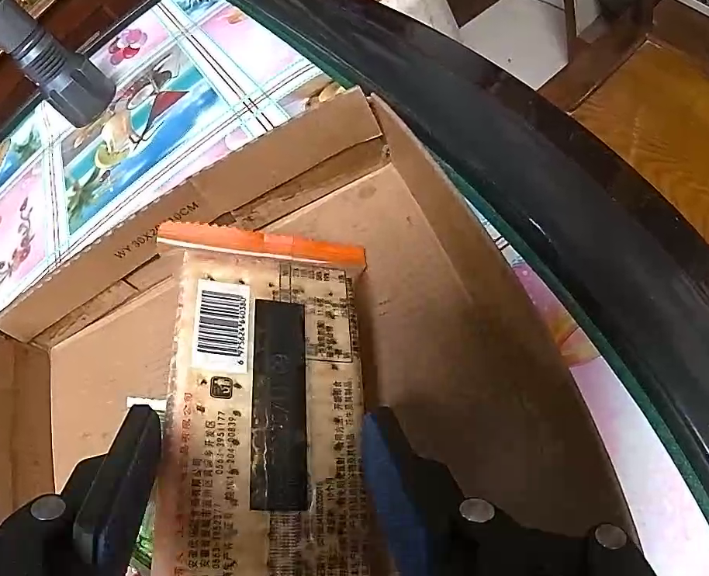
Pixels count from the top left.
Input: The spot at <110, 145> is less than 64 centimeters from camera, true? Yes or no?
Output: yes
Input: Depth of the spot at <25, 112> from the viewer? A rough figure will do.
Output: From the viewpoint of this photo, the spot at <25, 112> is 36 centimeters away.
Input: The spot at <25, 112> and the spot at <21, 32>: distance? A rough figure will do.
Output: distance from the spot at <25, 112> to the spot at <21, 32> is roughly 16 centimeters
